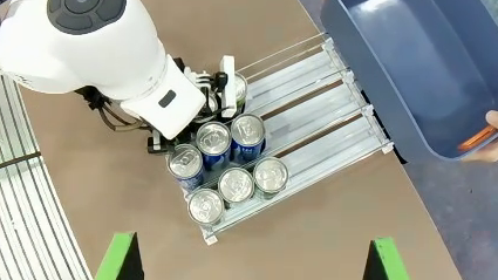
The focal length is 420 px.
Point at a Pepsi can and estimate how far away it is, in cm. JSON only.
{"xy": [249, 129], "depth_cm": 62.0}
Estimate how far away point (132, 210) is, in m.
0.723
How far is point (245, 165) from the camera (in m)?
0.678
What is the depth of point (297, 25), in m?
0.827
